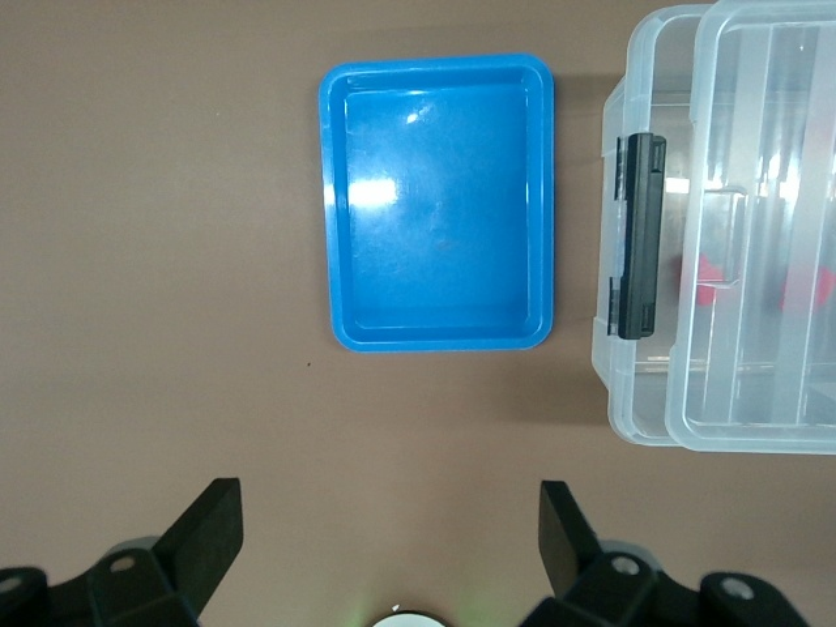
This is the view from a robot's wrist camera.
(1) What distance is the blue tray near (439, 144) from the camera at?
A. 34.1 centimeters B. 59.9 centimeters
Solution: B.
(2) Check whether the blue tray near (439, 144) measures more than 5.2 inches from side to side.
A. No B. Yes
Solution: B.
